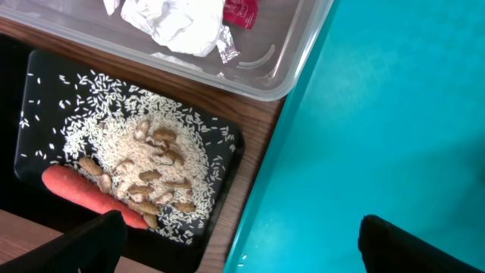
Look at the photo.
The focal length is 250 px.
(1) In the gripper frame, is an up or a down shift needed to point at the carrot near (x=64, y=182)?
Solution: down
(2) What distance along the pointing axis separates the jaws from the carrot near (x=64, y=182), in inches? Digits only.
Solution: 6.1
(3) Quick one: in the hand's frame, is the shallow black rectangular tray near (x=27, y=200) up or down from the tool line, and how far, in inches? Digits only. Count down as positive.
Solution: 5.1
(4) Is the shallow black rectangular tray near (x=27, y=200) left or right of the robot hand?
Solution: left
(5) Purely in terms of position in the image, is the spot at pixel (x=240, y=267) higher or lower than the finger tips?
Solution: Lower.
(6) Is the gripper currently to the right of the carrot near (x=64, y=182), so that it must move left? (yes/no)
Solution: Yes.
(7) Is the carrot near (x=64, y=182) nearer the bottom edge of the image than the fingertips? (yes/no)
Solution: No.
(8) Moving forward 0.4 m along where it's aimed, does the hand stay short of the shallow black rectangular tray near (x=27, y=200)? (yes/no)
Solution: No.
